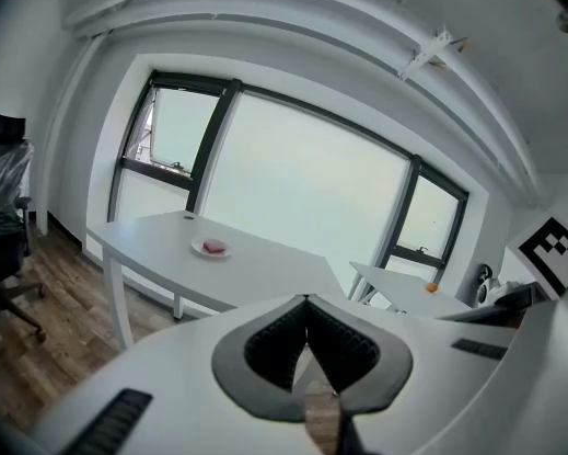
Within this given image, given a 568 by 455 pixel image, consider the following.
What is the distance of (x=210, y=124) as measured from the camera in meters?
1.042

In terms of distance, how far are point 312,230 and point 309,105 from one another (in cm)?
96.6

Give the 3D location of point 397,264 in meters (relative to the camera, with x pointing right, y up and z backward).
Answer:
(1.057, -0.373, -1.325)

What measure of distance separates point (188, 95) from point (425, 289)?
2.352 m

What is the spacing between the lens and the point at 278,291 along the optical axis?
46.7cm

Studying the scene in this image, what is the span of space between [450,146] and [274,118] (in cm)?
143.0

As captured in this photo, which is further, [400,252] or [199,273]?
[400,252]

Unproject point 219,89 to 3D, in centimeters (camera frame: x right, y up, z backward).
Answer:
(-53.2, 104.3, -100.1)

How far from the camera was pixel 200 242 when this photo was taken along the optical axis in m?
0.590

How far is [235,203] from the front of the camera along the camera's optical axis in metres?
1.230

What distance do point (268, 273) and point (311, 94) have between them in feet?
3.721

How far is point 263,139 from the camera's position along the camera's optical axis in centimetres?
113.4

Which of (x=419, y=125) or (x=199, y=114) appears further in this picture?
(x=199, y=114)

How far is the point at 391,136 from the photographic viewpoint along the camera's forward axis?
100.3cm

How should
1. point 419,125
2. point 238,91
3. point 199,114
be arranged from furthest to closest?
1. point 199,114
2. point 238,91
3. point 419,125

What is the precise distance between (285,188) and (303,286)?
83.6 cm

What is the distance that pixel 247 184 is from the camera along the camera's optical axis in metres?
1.202

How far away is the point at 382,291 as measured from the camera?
69.4 centimetres

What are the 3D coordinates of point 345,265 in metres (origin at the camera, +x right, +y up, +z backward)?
(0.516, -0.335, -1.334)

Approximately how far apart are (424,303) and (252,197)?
1.265 metres

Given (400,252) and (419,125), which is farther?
(400,252)

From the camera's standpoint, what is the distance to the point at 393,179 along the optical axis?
1186 millimetres

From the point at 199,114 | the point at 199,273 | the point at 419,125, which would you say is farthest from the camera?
the point at 199,114
